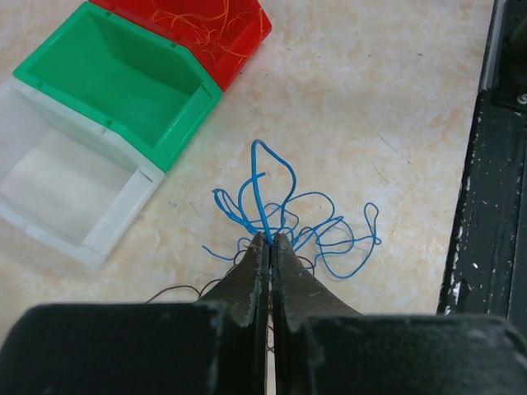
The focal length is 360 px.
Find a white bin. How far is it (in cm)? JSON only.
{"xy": [36, 162], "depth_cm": 41.7}
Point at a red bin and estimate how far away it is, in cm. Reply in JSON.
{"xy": [221, 28], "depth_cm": 44.6}
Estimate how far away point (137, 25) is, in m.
0.392
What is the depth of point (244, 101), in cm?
45.5
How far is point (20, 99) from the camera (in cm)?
37.4
